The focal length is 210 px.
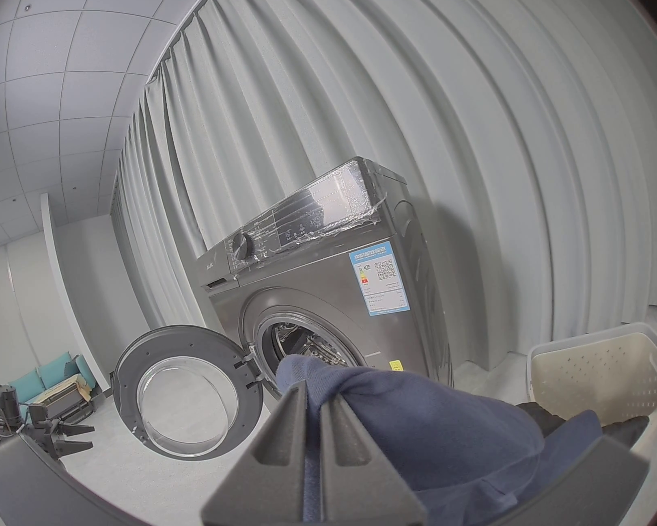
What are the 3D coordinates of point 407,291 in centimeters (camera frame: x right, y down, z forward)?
(11.7, 4.1, 30.5)

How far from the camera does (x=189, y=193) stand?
1255 millimetres

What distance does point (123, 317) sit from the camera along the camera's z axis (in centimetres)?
258.1

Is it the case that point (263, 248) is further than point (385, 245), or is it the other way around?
point (263, 248)

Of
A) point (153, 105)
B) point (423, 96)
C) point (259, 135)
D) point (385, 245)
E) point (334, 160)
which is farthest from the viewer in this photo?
point (153, 105)

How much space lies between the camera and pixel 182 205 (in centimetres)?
126.3

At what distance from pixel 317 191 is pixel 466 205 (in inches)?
22.25

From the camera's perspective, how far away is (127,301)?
2.711m

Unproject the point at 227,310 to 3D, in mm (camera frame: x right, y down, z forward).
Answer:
(-299, 141, 571)

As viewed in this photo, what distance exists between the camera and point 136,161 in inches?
54.24

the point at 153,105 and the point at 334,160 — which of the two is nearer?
the point at 334,160

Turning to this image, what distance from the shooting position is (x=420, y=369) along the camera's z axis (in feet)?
1.057

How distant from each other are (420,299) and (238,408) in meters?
0.593

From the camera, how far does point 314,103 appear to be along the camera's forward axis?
77.1cm

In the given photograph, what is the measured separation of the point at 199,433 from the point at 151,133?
6.847ft

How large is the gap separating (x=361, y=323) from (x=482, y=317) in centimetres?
64.8

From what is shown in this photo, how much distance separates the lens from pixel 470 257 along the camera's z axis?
0.681 metres

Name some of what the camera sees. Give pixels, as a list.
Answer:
- teal sofa [51, 371]
